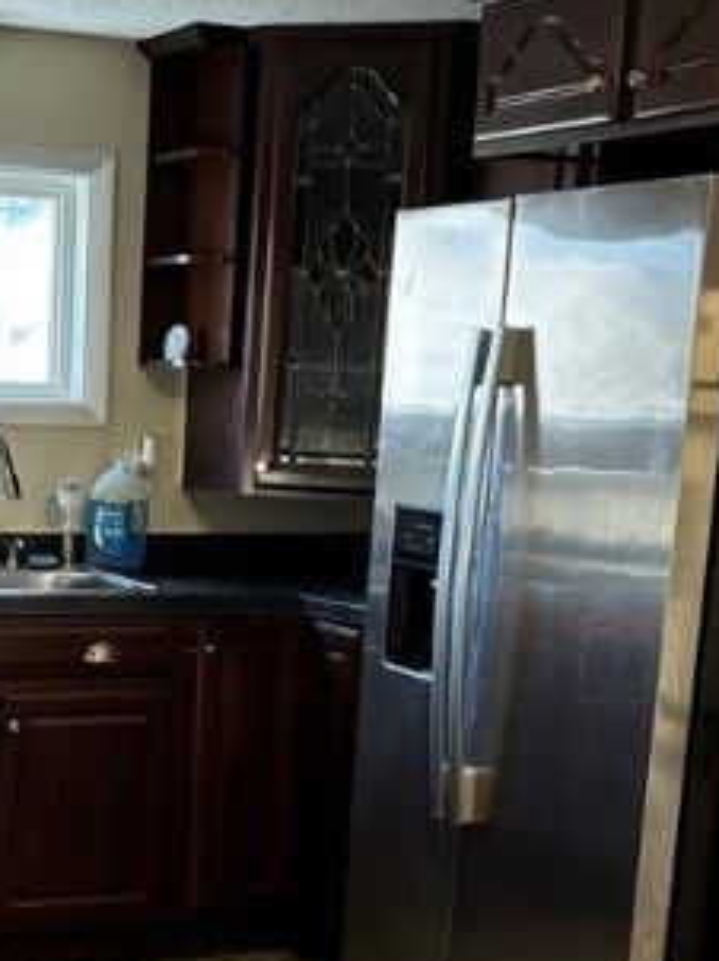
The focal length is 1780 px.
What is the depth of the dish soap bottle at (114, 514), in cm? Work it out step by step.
Edge pixels: (120, 455), (119, 574)
Real span ≈ 30.3 cm
Span in pixels = √((120 - 119)² + (574 - 455)²) = 119 px
Distance from the camera = focal length · real span / span in pixels = 1780 · 30.3 / 119 = 453.2 cm
